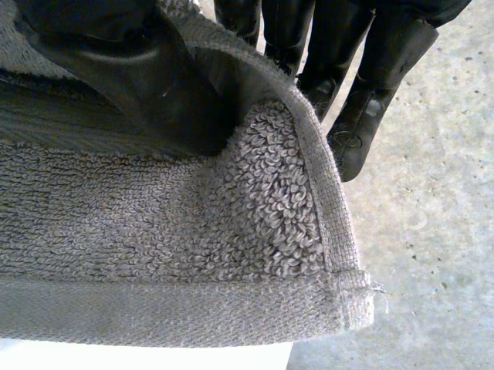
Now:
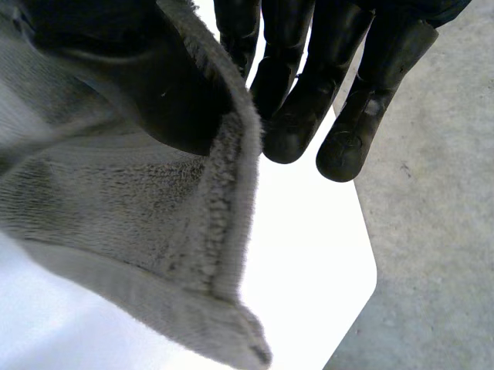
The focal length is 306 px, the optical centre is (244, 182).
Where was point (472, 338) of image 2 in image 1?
[397, 317]
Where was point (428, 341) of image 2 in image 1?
[360, 330]
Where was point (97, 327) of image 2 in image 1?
out of view
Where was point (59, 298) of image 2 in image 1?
out of view
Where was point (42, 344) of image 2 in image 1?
out of view
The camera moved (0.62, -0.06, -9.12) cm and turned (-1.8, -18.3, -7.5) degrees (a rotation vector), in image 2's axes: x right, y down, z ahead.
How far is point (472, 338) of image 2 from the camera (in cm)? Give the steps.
In image 1: (397, 317)
Lens distortion: small
Without the rotation = (397, 317) rotated by (1.8, 18.3, 7.5) degrees = (518, 367)
Parallax in x = 518 - 472 = 46 px
Pixels from centre = 518 - 244 = 274 px
Depth = (focal length * move right - pixels from centre * move ahead) / parallax = (306 * 0.62 - 274 * (-9.12)) / 46 = (189.72 - (-2498.88)) / 46 = 2688.6 / 46 = 58.4 cm
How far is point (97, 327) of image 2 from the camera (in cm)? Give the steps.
In image 1: out of view, so can't triangulate
Depth by eye ~ 25.5 cm
